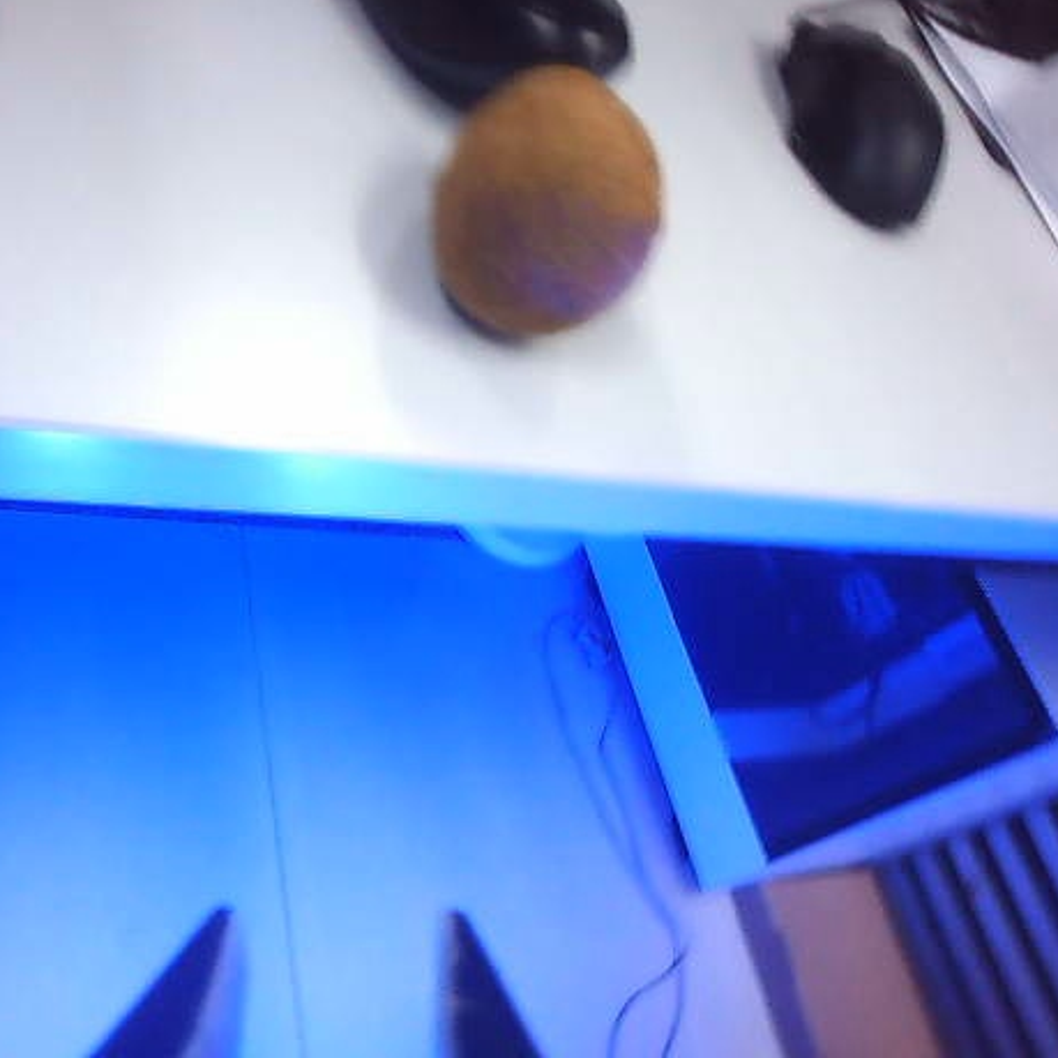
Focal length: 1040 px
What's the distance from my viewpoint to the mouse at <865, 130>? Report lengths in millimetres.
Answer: 414 millimetres
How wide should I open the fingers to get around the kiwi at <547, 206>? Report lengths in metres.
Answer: 0.054 metres
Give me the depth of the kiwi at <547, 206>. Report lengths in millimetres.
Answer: 244 millimetres
